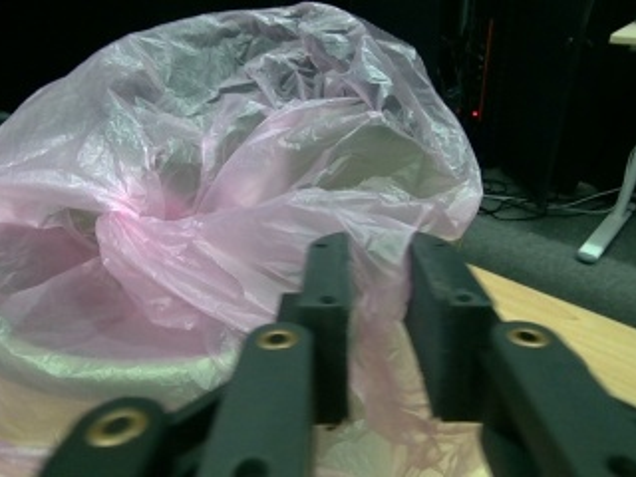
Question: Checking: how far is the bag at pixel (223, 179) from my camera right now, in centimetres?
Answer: 18.1 centimetres.

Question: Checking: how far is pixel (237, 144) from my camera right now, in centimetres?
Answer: 18.7 centimetres.

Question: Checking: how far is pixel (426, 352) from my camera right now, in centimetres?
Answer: 8.9 centimetres.

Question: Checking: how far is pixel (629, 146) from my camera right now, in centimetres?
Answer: 159.6 centimetres.

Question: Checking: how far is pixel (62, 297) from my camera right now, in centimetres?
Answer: 16.9 centimetres.

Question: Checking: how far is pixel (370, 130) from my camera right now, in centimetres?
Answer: 16.7 centimetres.

